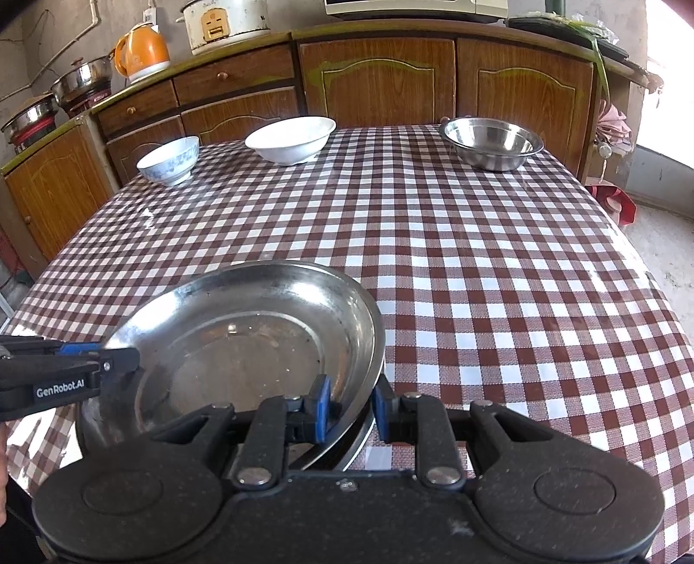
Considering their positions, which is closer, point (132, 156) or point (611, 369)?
point (611, 369)

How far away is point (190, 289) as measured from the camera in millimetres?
216

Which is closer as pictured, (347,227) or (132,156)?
(347,227)

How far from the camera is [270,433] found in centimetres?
7.3

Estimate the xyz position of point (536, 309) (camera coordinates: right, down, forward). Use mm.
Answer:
(159, 5, 240)

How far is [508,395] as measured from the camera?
194 mm

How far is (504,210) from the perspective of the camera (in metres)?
0.347

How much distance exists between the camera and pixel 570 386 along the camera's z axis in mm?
188

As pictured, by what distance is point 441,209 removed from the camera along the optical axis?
0.358 metres

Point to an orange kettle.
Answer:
(141, 50)

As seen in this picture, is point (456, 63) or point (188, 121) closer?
point (456, 63)

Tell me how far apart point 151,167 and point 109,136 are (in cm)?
70.0

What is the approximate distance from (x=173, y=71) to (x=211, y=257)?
762mm

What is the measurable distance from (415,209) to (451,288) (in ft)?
0.446

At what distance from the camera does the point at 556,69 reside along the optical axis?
1.633 ft

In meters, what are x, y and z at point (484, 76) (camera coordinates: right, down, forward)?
(0.321, -0.538, 0.571)

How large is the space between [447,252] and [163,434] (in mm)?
285

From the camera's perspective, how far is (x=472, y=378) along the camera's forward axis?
0.208 meters
